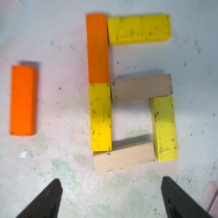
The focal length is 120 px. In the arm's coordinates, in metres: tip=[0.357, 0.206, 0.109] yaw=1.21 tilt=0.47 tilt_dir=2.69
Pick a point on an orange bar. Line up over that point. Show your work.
Orange bar: at (97, 49)
Going straight down, the gripper lands at: (106, 151)
Gap right in the image ≈ -0.014 m
Gap up in the image ≈ 0.133 m
Image right, in the arm's axes = (cos(yaw), sin(yaw)) = (cos(1.21), sin(1.21)) = (0.353, 0.936)
Image up, in the arm's axes = (-sin(yaw), cos(yaw)) = (-0.936, 0.353)
Move = gap right × image right + gap up × image up = -0.014 × (0.353, 0.936) + 0.133 × (-0.936, 0.353) = (-0.129, 0.034) m
Goal = tip + move = (0.357, 0.206) + (-0.129, 0.034) = (0.228, 0.240) m
Distance to move = √((-0.129)² + 0.034²) = 0.133 m
Lined up to begin with (within 0.02 m)? 0.133 ≥ 0.02, so no
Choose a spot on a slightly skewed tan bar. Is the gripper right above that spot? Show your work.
Slightly skewed tan bar: at (123, 158)
Going straight down, the gripper lands at: (106, 151)
Gap right in the image ≈ 0.024 m
Gap up in the image ≈ -0.009 m
Image right, in the arm's axes = (cos(yaw), sin(yaw)) = (cos(1.21), sin(1.21)) = (0.353, 0.936)
Image up, in the arm's axes = (-sin(yaw), cos(yaw)) = (-0.936, 0.353)
Move = gap right × image right + gap up × image up = 0.024 × (0.353, 0.936) + (-0.009) × (-0.936, 0.353) = (0.017, 0.019) m
Goal = tip + move = (0.357, 0.206) + (0.017, 0.019) = (0.374, 0.225) m
Distance to move = √(0.017² + 0.019²) = 0.025 m
Lined up (within 0.02 m)? 0.025 ≥ 0.02, so no
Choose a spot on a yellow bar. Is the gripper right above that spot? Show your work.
Yellow bar: at (138, 30)
Going straight down, the gripper lands at: (106, 151)
Gap right in the image ≈ 0.043 m
Gap up in the image ≈ 0.160 m
Image right, in the arm's axes = (cos(yaw), sin(yaw)) = (cos(1.21), sin(1.21)) = (0.353, 0.936)
Image up, in the arm's axes = (-sin(yaw), cos(yaw)) = (-0.936, 0.353)
Move = gap right × image right + gap up × image up = 0.043 × (0.353, 0.936) + 0.160 × (-0.936, 0.353) = (-0.135, 0.097) m
Goal = tip + move = (0.357, 0.206) + (-0.135, 0.097) = (0.222, 0.303) m
Distance to move = √((-0.135)² + 0.097²) = 0.166 m
Lined up (within 0.02 m)? 0.166 ≥ 0.02, so no
